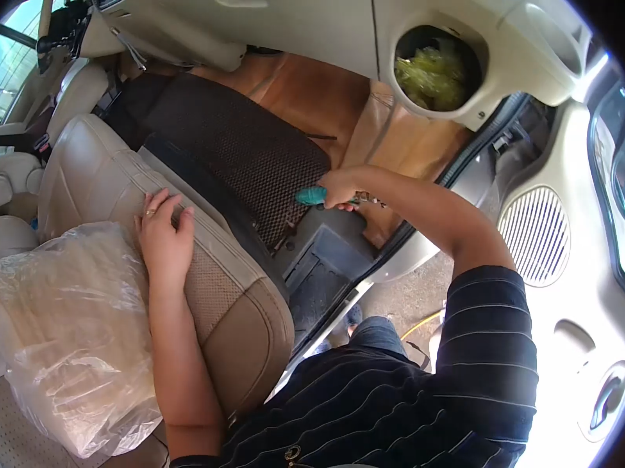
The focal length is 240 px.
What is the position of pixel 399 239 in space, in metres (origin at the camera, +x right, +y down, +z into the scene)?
(0.213, 0.013, 0.565)

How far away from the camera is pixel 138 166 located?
1.045 feet

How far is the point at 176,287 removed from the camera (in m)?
0.228

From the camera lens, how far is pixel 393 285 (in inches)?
49.89

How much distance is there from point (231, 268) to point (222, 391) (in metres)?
0.169

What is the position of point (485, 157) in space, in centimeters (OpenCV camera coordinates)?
(41.9, -18.8, 44.5)

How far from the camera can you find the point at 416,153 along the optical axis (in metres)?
0.460

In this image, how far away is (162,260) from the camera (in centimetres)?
22.4

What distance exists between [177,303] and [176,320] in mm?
19

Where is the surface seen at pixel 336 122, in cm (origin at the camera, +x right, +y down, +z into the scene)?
(7.8, -33.9, 67.0)

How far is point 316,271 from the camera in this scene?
2.751ft

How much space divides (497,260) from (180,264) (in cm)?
33.7

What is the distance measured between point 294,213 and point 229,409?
20.67 inches

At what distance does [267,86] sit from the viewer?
667mm

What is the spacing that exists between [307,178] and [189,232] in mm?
492

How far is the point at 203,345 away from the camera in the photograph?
25.8 centimetres

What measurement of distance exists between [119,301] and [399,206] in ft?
1.231

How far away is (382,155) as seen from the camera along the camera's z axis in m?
0.501
